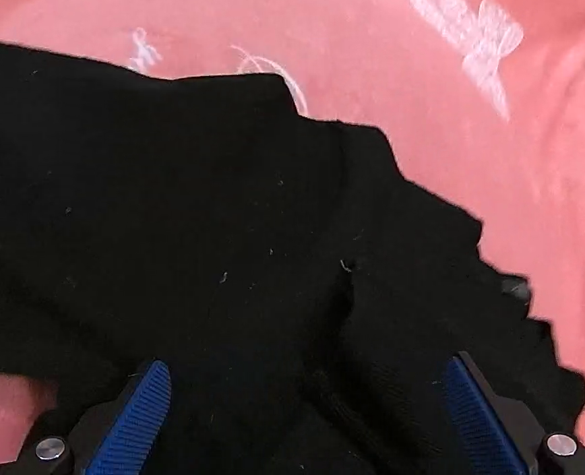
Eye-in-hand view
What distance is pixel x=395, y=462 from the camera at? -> ~14.1 centimeters
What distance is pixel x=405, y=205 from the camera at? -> ~20.7 centimeters
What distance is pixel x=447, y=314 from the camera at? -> ~19.8 centimeters
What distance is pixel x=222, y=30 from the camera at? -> ~21.3 centimeters
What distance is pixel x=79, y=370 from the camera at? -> ~10.4 centimeters
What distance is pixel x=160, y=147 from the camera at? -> ~13.9 centimeters
